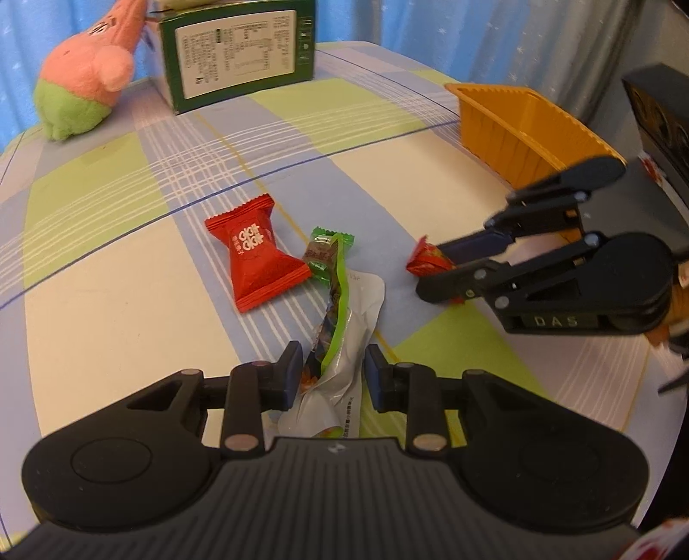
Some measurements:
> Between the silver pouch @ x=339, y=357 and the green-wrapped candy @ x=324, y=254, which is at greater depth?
the green-wrapped candy
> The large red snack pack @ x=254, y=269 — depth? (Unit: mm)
roughly 183 millimetres
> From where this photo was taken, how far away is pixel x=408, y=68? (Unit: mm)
roughly 496 millimetres
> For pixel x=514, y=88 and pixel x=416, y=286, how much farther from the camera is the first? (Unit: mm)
roughly 136 millimetres
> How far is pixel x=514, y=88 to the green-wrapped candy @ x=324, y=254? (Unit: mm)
roughly 391 millimetres
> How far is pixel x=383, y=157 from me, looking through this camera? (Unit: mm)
roughly 297 millimetres
